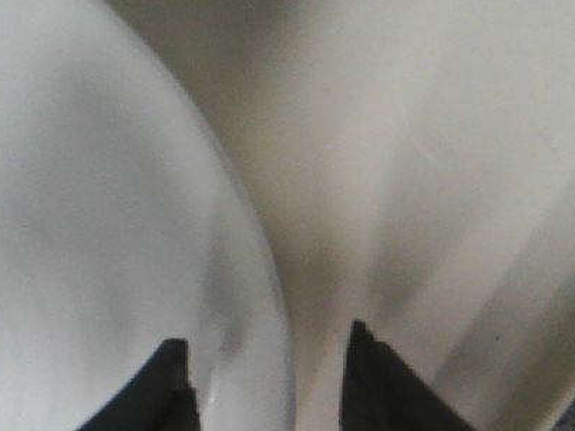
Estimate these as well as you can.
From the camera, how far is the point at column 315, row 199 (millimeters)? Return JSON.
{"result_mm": 130}
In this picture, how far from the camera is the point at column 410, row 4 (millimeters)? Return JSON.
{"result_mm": 123}
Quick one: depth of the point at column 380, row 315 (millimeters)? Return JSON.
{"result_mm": 135}
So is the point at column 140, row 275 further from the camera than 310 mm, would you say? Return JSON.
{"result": false}
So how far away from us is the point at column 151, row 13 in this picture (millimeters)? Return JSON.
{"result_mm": 124}
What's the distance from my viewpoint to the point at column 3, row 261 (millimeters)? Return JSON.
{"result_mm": 130}
